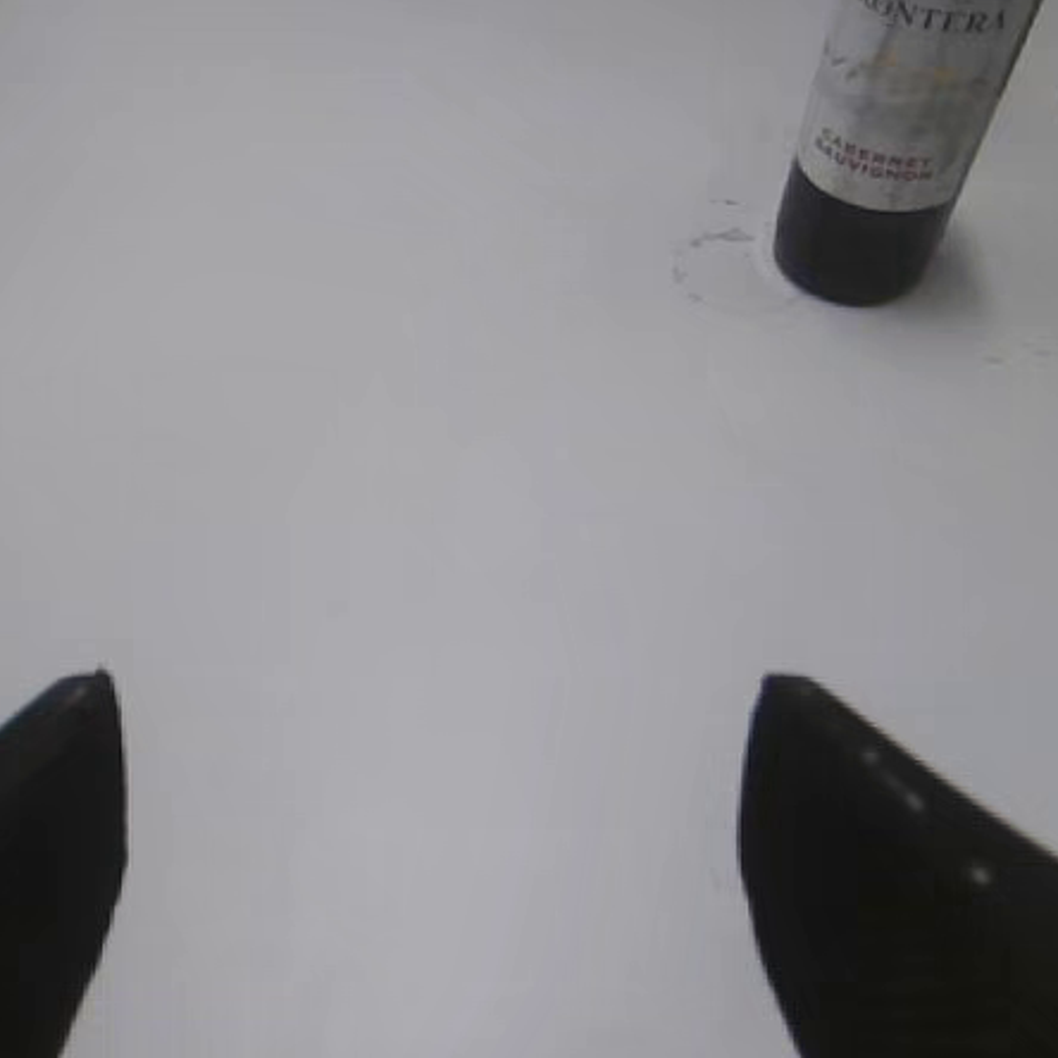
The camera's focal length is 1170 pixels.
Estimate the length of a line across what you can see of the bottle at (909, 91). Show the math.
Actual size ≈ 5.9 cm
Edges: (825, 56), (986, 123)
Apparent size = √((986 - 825)² + (123 - 56)²) = 174 px
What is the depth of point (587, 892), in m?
0.328
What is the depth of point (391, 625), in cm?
38.4
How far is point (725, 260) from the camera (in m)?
0.483
